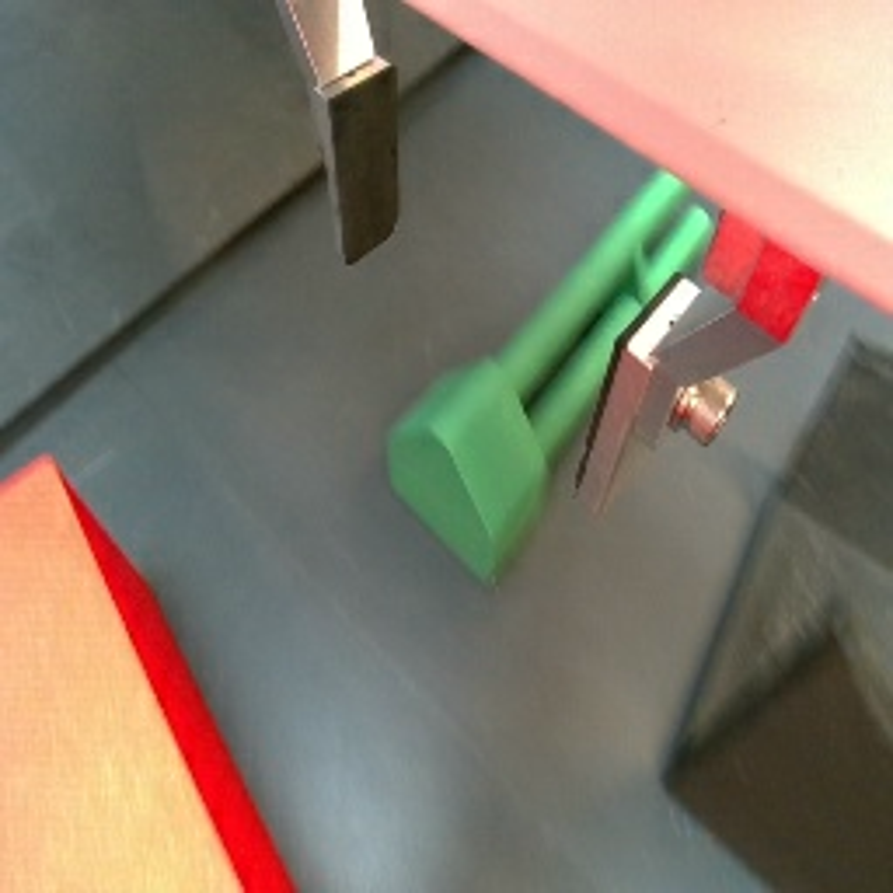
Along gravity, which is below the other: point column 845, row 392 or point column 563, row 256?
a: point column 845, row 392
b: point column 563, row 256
b
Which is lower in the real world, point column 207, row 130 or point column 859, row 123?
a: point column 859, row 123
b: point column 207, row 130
b
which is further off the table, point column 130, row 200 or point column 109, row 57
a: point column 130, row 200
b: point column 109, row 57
b
